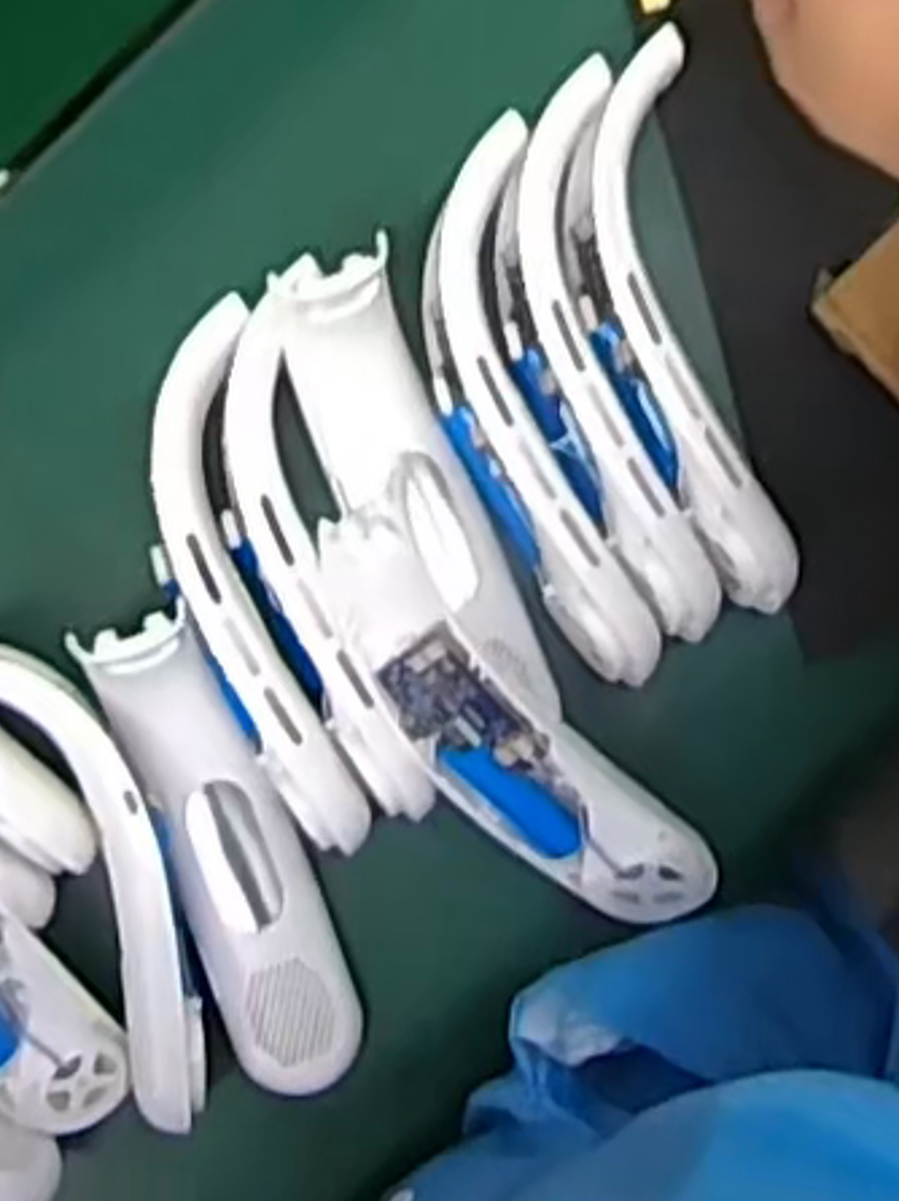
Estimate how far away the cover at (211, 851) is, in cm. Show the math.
Edges: (136, 629), (328, 1090)
Actual size ≈ 18.6 cm
Size in the image = √((328 − 136)² + (1090 − 629)²) = 499 px
Focal length ≈ 1610 px
Distance = focal length × actual size / size in the image = 1610 × 18.6 / 499 = 60.0 cm
